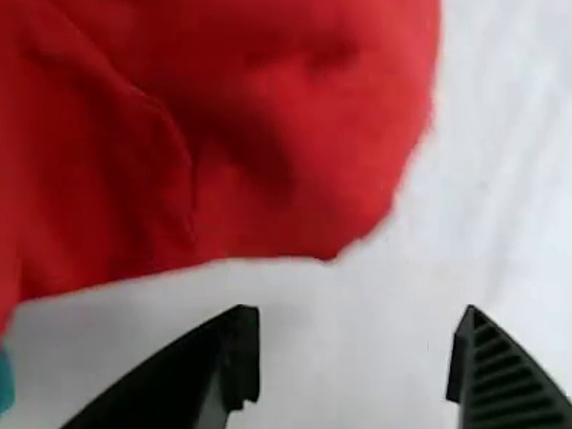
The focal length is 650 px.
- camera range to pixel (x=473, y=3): 14.6 cm.
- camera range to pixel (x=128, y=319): 17.5 cm.
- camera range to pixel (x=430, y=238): 16.2 cm.
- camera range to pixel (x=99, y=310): 17.4 cm.
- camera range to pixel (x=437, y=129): 15.4 cm.
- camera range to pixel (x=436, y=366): 17.3 cm.
